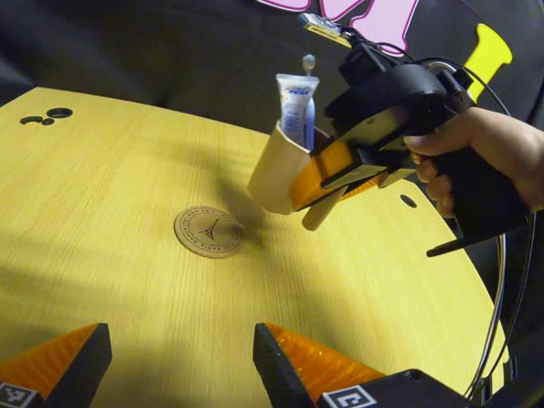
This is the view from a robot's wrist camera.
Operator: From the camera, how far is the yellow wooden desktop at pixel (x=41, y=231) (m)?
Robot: 0.241m
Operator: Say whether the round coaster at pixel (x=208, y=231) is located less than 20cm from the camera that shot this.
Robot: no
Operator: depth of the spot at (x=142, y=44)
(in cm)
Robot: 44.5cm
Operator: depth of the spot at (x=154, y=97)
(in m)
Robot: 0.556m
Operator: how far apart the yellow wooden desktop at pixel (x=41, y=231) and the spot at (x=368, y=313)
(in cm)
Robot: 43.1cm
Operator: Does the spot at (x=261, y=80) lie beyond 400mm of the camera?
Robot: yes
